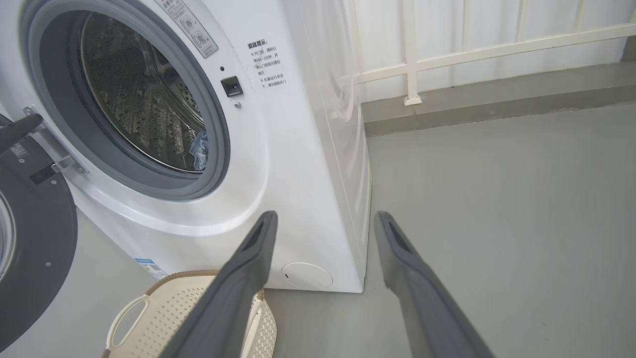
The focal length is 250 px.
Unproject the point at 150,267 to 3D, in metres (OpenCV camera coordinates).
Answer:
(-0.430, 0.227, 0.624)

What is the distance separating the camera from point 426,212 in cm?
65.0

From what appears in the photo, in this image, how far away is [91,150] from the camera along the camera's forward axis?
1.363 ft

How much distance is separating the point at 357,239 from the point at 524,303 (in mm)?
308

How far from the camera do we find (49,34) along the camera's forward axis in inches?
11.97

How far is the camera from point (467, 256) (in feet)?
1.690

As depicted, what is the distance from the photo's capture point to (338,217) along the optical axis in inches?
14.28

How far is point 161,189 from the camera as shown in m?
0.442

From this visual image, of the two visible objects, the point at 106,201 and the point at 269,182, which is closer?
the point at 269,182

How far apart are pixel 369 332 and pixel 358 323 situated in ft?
0.086

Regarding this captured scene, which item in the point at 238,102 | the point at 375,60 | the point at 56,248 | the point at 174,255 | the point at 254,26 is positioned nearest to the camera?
the point at 254,26

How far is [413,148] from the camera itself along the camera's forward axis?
92.9 centimetres

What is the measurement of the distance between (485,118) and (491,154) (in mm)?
267

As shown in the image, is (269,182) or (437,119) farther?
(437,119)

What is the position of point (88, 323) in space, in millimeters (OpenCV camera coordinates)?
(-616, 389, 631)

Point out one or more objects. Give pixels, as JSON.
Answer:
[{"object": "washing machine door", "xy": [35, 238]}]

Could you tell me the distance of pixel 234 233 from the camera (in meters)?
0.447

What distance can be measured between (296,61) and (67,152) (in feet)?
1.524
